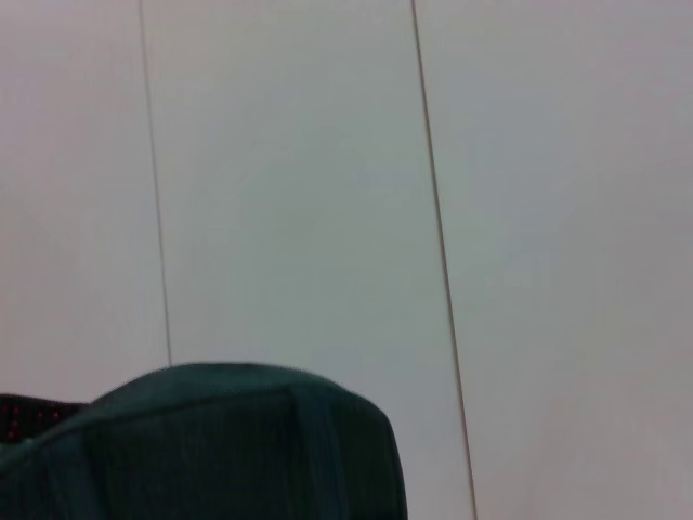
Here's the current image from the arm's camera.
Query: Depth-wise, which is further back, the spot at (537,135) or the spot at (159,197)?
Result: The more distant is the spot at (159,197).
Query: What is the depth value of the spot at (472,52)? A rough figure will do.
Result: Its depth is about 56 centimeters.
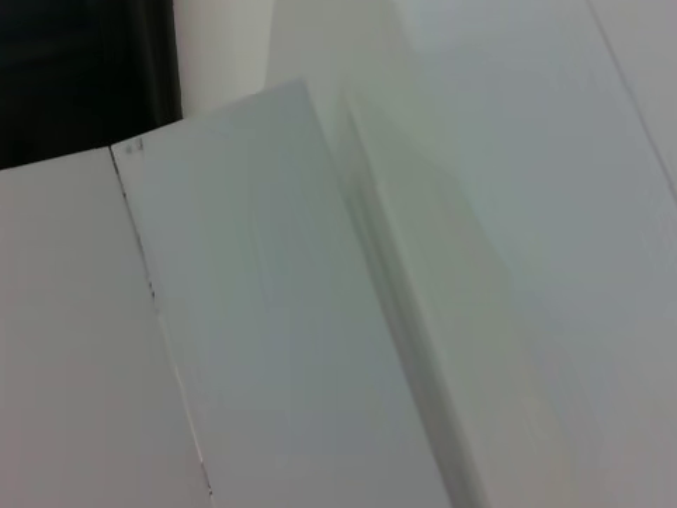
Query: Depth-wise, which is further back, the spot at (648,288) or the spot at (431,470)?
Result: The more distant is the spot at (431,470).
Query: What is the depth value of the spot at (443,455)? A rough figure will do.
Result: Its depth is about 123 centimeters.
